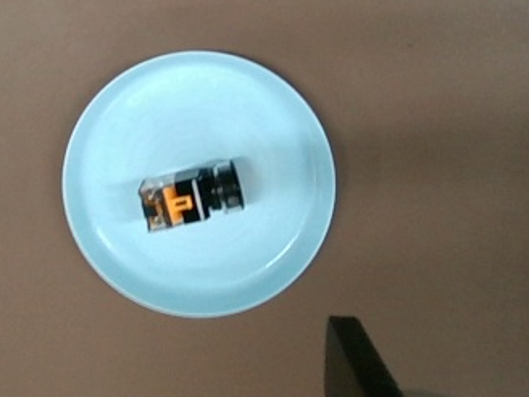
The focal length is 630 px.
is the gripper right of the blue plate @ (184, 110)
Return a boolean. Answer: False
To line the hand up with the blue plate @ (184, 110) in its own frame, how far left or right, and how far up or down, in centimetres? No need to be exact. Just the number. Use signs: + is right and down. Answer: 1, -4
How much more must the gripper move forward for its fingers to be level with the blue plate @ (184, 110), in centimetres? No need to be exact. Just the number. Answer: 27
